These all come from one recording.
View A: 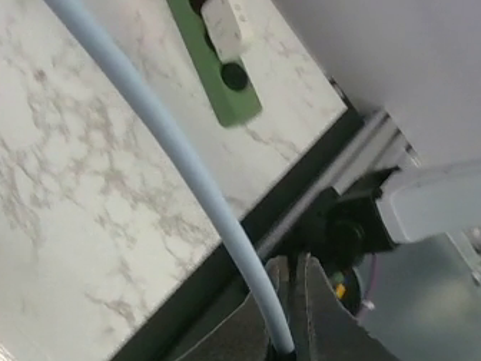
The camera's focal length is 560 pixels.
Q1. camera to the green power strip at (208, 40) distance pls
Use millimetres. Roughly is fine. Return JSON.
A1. {"result_mm": 626}

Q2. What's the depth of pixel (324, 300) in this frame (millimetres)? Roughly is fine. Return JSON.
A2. {"result_mm": 108}

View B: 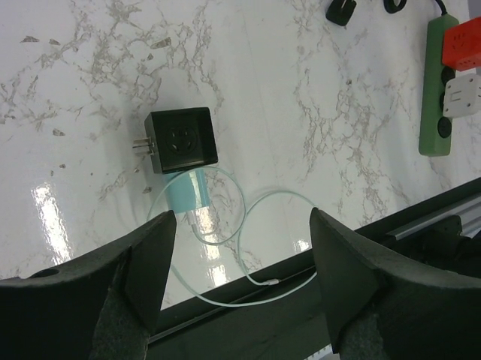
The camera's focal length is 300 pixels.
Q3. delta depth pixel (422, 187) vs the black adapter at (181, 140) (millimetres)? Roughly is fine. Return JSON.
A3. {"result_mm": 245}

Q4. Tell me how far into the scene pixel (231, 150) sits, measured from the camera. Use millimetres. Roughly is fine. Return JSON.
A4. {"result_mm": 372}

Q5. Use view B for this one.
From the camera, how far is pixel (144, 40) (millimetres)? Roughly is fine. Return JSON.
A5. {"result_mm": 326}

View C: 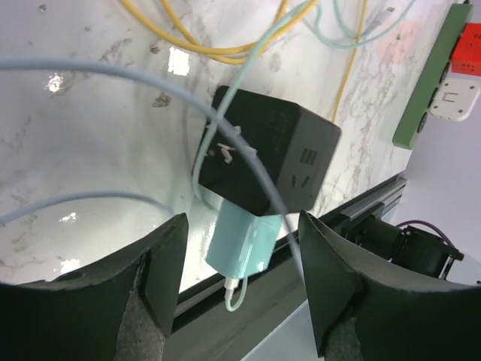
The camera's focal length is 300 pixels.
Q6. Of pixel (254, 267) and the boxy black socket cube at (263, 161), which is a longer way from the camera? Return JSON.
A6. {"result": "pixel (254, 267)"}

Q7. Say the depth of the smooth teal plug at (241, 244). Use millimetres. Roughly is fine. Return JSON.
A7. {"result_mm": 169}

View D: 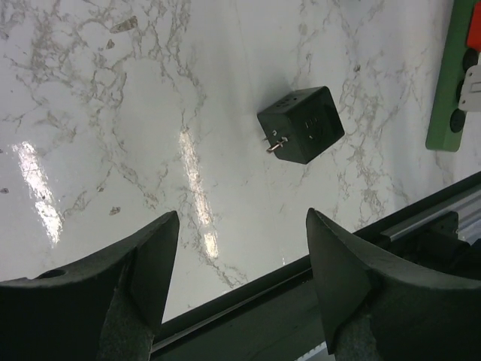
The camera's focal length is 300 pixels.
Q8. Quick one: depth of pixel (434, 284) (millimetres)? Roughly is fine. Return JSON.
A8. {"result_mm": 61}

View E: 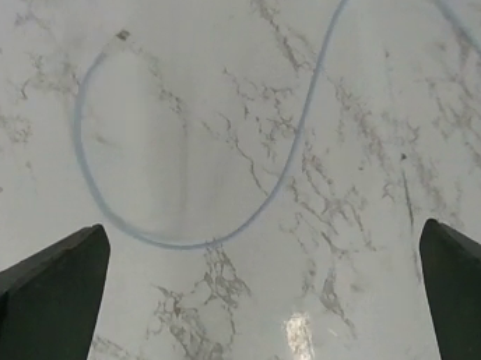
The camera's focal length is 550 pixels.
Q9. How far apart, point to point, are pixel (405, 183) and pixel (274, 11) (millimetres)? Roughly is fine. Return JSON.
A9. {"result_mm": 165}

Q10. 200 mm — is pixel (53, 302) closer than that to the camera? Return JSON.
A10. {"result": true}

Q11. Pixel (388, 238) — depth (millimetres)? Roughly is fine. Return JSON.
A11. {"result_mm": 413}

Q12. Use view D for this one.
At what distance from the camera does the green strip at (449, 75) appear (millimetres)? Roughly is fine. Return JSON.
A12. {"result_mm": 445}

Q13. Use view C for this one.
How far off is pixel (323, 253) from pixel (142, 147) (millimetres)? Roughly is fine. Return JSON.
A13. {"result_mm": 102}

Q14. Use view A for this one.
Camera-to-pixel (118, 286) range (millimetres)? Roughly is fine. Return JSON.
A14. {"result_mm": 503}

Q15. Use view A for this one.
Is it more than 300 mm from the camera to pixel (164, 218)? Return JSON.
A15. {"result": true}

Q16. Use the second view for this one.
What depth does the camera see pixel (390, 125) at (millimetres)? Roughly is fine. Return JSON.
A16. {"result_mm": 493}

